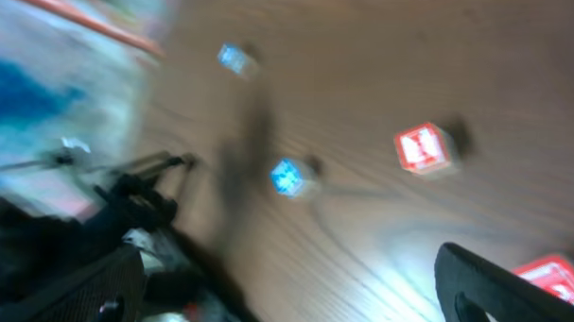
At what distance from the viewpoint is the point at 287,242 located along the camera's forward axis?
1.167 ft

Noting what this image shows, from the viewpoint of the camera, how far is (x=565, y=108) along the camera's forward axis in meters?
0.200

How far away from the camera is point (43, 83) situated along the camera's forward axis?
0.926m

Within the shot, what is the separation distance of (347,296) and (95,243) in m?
0.261

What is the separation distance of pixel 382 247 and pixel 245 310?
0.211m

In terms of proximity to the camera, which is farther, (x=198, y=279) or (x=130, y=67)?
(x=130, y=67)

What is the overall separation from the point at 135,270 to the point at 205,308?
359 mm

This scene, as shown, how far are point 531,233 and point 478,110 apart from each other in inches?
3.73

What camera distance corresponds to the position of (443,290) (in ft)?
0.298

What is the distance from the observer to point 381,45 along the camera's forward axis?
0.309 m

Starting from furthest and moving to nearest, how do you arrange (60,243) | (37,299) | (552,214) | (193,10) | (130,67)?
(130,67) > (193,10) > (60,243) > (552,214) > (37,299)

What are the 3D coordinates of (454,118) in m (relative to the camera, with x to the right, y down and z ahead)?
(0.136, -0.035, 0.248)

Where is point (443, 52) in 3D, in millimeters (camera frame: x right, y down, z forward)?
(135, -94, 262)

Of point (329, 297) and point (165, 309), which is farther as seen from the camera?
point (165, 309)

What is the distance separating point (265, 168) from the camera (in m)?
0.407

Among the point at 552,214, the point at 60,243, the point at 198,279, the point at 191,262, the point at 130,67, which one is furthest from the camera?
the point at 130,67

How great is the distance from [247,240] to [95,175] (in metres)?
0.200

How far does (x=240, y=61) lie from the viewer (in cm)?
45.9

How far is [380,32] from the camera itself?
313 millimetres

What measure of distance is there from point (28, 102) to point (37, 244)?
879 millimetres

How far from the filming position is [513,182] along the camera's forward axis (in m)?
0.213

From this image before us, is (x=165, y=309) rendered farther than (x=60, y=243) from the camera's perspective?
Yes

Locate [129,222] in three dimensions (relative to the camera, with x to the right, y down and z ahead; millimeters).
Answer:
(-169, 66, 326)
